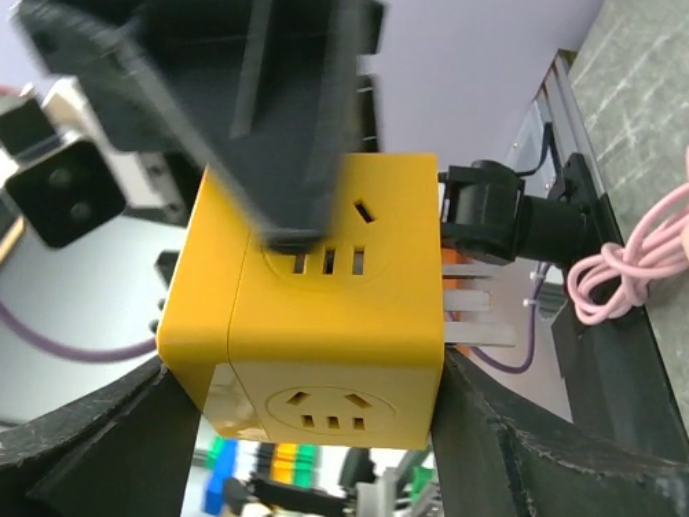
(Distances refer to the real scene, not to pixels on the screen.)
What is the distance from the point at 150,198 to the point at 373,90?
11.8cm

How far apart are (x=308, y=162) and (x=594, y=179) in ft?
1.659

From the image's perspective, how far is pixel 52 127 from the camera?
0.712 ft

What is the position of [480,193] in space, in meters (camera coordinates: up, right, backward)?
(0.059, 0.123, -0.494)

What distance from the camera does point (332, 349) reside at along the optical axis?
10.5 cm

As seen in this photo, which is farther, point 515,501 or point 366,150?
point 366,150

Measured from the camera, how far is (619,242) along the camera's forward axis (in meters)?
0.481

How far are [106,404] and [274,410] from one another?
44 mm

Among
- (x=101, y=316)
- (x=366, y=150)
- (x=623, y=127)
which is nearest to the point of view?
(x=366, y=150)

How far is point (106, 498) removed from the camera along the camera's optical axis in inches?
3.25

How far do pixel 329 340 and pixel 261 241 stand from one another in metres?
0.024

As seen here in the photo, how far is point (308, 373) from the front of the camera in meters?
0.110

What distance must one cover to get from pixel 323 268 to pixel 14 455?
0.066 metres

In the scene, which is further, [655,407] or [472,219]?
[472,219]

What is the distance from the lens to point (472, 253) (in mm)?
507

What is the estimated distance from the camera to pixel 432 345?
103mm

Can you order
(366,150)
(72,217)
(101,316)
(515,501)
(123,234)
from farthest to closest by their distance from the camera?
(123,234), (101,316), (72,217), (366,150), (515,501)

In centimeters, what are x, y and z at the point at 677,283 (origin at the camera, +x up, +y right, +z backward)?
(-1.8, 24.0, -39.1)

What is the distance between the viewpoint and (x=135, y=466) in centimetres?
9.4

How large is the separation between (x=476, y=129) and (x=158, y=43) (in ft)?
2.357

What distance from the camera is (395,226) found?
121 mm

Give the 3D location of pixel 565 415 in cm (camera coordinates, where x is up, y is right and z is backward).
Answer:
(-14.8, 20.7, -50.3)

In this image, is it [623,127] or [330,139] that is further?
[623,127]
